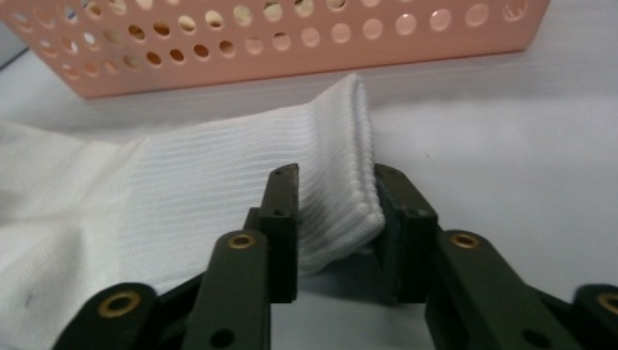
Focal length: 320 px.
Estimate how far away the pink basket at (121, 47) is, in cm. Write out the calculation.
Real size ~ 25.9 cm
Opposite edges: (32, 48), (522, 48)
Size in pixels = 522 - 32 = 490 px
Distance = focal length * real size / size in pixels = 320 * 25.9 / 490 = 16.9 cm
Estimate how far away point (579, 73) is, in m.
0.134
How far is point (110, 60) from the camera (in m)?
0.180
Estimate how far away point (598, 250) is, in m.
0.090
